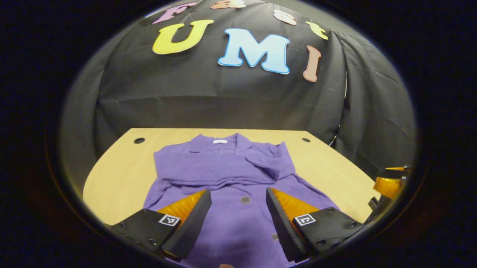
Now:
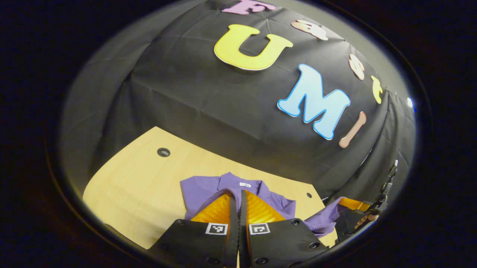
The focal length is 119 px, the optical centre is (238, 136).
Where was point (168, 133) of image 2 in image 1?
[142, 128]
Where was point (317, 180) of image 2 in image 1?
[308, 124]
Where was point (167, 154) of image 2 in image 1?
[142, 141]
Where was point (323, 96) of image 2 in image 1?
[258, 42]
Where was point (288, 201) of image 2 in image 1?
[277, 146]
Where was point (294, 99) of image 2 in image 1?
[231, 53]
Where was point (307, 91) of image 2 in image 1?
[241, 44]
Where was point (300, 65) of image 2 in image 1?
[226, 30]
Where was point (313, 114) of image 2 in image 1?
[255, 57]
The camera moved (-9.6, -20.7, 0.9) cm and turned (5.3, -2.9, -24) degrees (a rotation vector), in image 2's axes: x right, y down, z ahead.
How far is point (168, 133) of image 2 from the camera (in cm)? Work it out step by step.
Same point in image 1: (142, 128)
Lens distortion: too large to triangulate
Depth by eye ≈ 56.5 cm
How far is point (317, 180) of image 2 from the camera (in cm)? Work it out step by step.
Same point in image 1: (308, 124)
Lens distortion: too large to triangulate
Depth by eye ≈ 77.2 cm
